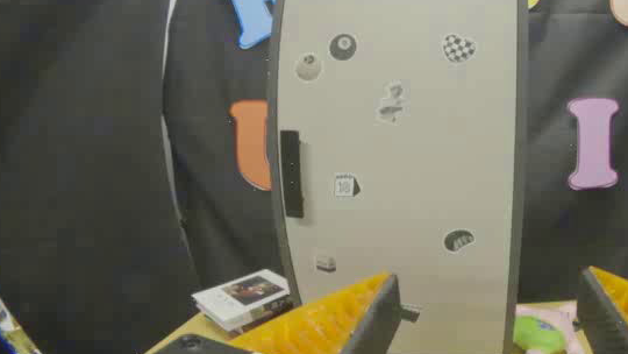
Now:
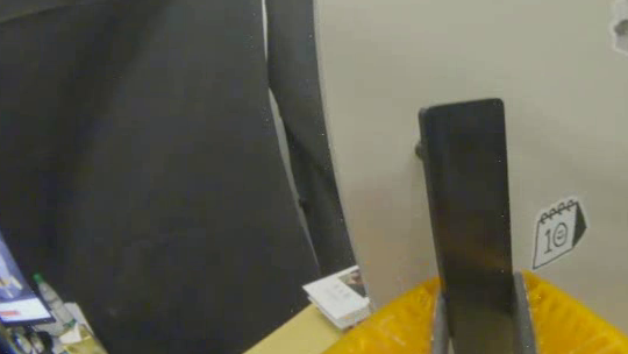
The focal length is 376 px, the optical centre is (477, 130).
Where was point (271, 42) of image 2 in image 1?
[168, 69]
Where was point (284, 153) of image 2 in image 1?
[170, 163]
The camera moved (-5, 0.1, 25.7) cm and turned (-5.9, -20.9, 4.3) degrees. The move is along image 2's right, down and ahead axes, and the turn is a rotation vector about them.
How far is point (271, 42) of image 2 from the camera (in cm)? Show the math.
Match in image 1: (168, 69)
Lens distortion: too large to triangulate
Depth by eye ≈ 102.7 cm
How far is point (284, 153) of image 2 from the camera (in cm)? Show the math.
Match in image 1: (170, 163)
Lens distortion: too large to triangulate
Depth by eye ≈ 107.7 cm
